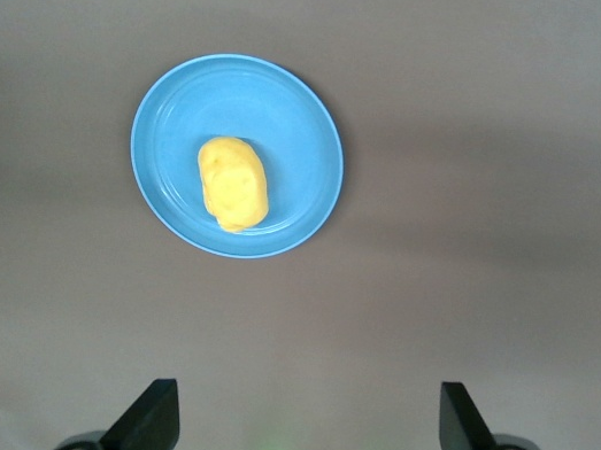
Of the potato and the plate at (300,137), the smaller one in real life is the potato.
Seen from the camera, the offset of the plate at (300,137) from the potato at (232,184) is 58 mm to the right, 47 mm up and 27 mm forward.
